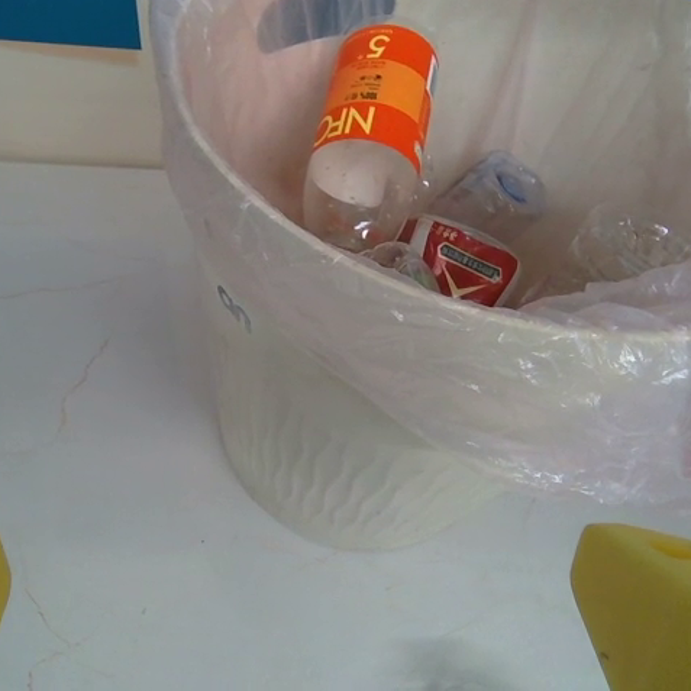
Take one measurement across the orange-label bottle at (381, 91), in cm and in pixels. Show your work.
Physical size ≈ 5.3 cm
Edge pixels: (332, 81), (431, 103)
Size in pixels = √((431 − 332)² + (103 − 81)²) = 101 px
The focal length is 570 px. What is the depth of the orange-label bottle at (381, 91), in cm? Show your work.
Distance from the camera = focal length × physical size ÷ size in pixels = 570 × 5.3 ÷ 101 = 29.9 cm
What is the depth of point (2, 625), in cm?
35.7
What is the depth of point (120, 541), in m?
0.392
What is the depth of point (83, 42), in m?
0.502
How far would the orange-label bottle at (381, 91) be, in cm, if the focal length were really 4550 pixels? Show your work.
Distance from the camera = focal length × physical size ÷ size in pixels = 4550 × 5.3 ÷ 101 = 238.8 cm
